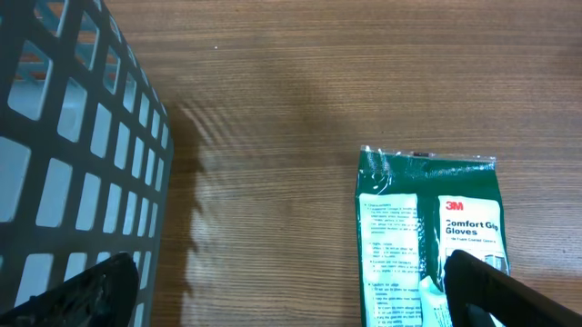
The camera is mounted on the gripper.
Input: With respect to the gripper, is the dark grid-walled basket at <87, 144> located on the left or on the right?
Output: left
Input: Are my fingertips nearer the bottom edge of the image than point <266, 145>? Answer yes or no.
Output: yes
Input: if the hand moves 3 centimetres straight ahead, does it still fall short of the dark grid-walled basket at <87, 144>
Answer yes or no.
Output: yes
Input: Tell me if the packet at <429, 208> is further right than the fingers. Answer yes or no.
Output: yes
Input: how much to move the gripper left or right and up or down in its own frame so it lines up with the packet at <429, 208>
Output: right by 12.5 centimetres / down by 8.1 centimetres
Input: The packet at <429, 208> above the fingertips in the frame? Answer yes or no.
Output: yes
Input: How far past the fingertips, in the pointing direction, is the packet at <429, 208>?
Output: 15.2 centimetres
